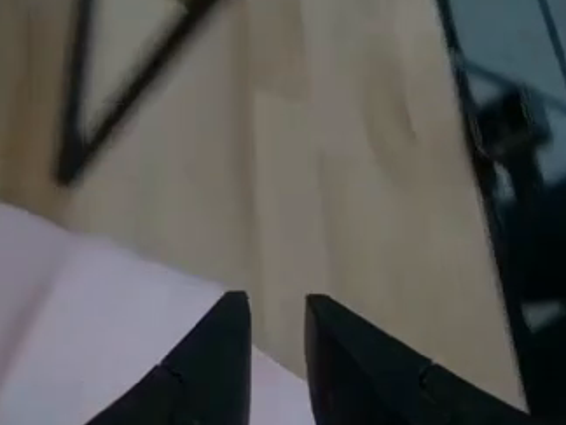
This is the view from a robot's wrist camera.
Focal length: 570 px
**Question:** Point (275, 364) vs point (432, 170), which is nearer the lens?
**Answer:** Point (275, 364).

**Question:** Does point (208, 93) appear closer to the camera than point (355, 387) in this picture? Yes or no?
**Answer:** No.

**Question:** Out of point (227, 98) and point (163, 214), which one is the farther away?
**Answer:** Point (227, 98).

